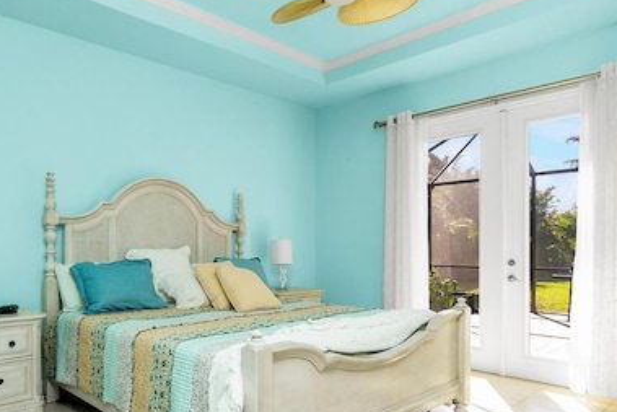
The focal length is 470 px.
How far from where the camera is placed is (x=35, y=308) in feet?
10.0

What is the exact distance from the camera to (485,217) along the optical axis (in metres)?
4.45

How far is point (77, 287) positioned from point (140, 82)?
1.81 metres

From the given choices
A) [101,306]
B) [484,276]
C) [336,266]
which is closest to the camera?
[101,306]

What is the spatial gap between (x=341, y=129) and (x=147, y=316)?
3.33 metres

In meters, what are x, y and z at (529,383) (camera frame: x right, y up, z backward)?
(1.73, -1.43, -4.05)

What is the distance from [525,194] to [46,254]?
380cm

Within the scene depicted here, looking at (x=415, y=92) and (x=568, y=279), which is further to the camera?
(x=415, y=92)

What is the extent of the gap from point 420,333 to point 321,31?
8.40 ft

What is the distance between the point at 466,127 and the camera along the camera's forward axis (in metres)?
4.63

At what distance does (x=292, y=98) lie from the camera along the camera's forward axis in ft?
17.2

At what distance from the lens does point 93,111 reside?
3549mm

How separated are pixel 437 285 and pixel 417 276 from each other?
0.23 metres

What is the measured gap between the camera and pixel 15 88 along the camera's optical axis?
10.2 feet

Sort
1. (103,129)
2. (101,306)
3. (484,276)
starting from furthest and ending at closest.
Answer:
(484,276)
(103,129)
(101,306)

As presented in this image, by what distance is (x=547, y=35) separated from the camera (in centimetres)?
397

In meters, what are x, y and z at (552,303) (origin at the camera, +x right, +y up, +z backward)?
(1.90, -0.80, -4.12)

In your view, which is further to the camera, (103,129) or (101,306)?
(103,129)

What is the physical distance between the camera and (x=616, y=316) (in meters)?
3.62

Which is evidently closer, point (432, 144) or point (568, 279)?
point (568, 279)

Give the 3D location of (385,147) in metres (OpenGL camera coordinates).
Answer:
(0.72, 0.57, -5.02)

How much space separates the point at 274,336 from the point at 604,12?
318cm

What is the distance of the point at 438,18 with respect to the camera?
3999 millimetres
